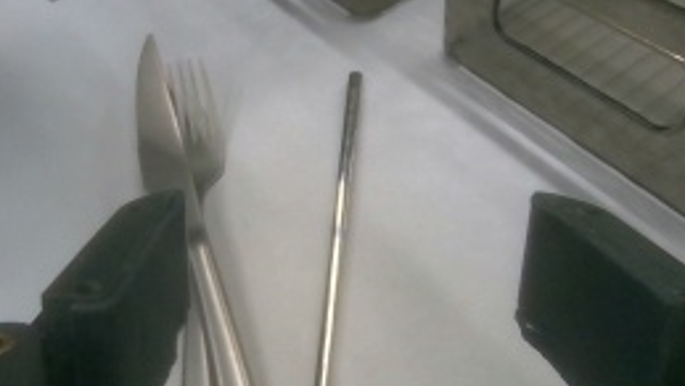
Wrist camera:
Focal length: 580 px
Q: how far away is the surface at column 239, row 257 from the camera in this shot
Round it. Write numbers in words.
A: twenty-three centimetres
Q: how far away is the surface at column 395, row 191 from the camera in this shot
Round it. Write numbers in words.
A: twenty-four centimetres
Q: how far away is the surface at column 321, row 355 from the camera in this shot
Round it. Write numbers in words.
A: twenty centimetres
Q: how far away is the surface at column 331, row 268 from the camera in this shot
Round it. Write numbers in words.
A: twenty-two centimetres
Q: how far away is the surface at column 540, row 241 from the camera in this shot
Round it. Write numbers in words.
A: ten centimetres
